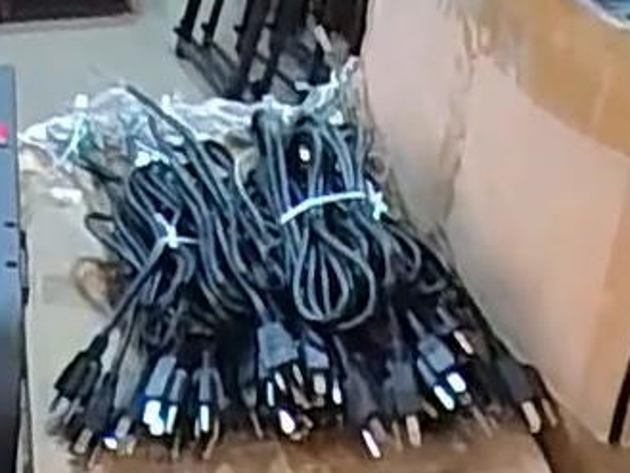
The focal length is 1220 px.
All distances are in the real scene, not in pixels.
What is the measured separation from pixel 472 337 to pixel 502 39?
0.698ft

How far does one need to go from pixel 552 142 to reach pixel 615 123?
55mm

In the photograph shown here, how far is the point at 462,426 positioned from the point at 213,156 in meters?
0.339

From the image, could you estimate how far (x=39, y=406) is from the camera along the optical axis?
33.00 inches

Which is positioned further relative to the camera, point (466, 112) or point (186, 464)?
point (466, 112)

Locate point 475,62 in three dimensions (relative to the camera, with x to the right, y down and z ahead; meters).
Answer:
(0.120, -0.131, 0.923)

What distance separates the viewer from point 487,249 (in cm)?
94.9

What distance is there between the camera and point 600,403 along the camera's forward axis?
0.827 metres

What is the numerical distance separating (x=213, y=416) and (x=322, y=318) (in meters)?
0.100

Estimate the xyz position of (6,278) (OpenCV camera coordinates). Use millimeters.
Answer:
(-200, 28, 780)

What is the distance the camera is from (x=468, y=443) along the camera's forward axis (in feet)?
2.824

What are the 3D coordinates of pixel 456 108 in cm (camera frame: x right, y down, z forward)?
(10.7, -9.8, 94.3)

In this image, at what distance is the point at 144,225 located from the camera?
1.005m

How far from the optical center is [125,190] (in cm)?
107.7

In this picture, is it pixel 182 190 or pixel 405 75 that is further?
pixel 405 75

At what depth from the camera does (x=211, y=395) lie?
32.54 inches

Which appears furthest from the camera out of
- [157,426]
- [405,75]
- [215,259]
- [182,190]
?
[405,75]

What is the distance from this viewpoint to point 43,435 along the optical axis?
83.1 cm

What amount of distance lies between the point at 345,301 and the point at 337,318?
0.025m

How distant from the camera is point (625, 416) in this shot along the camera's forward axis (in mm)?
819

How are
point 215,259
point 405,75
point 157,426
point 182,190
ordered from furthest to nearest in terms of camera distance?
1. point 405,75
2. point 182,190
3. point 215,259
4. point 157,426

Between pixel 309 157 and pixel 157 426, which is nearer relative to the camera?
pixel 157 426

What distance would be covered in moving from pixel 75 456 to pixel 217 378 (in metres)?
0.110
